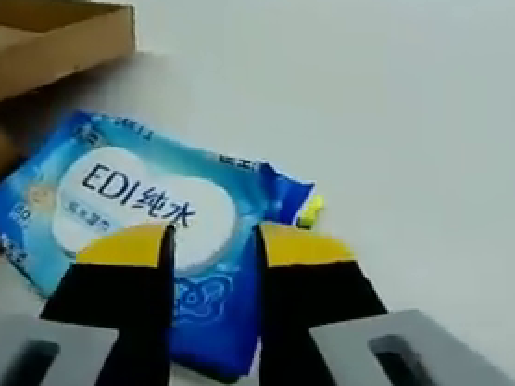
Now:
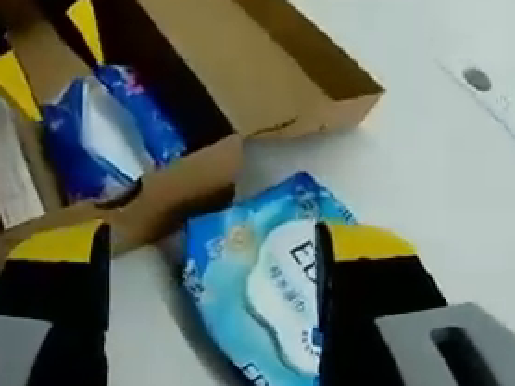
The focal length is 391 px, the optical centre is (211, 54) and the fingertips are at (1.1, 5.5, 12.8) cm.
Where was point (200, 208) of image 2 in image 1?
out of view
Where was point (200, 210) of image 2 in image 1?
out of view
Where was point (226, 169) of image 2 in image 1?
out of view
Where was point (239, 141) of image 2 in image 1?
out of view
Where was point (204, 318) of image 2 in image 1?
[34, 280]
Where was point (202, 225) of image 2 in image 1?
out of view
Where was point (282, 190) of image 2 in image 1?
[60, 136]
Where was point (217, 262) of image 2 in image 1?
[30, 227]
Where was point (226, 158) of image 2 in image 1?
out of view
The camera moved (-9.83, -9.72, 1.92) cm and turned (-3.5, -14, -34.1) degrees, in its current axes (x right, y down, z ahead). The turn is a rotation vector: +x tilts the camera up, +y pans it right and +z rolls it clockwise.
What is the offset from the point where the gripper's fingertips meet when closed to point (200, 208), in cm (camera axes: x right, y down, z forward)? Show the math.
In image 1: out of view, so can't triangulate
Estimated depth ≈ 24.4 cm
Right of the camera ≈ -0.7 cm
Down from the camera ≈ 10.2 cm
Offset = (right, down, depth) - fingertips = (-0.7, 10.2, 24.4) - (1.1, 5.5, 12.8) = (-1.8, 4.7, 11.6) cm
Between the fingers? no
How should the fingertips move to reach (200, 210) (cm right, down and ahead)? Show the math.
In image 1: out of view, so can't triangulate
Estimated depth ≈ 24.7 cm
Right of the camera ≈ -0.7 cm
Down from the camera ≈ 10.4 cm
Offset = (right, down, depth) - fingertips = (-0.7, 10.4, 24.7) - (1.1, 5.5, 12.8) = (-1.8, 4.9, 11.9) cm
Between the fingers? no
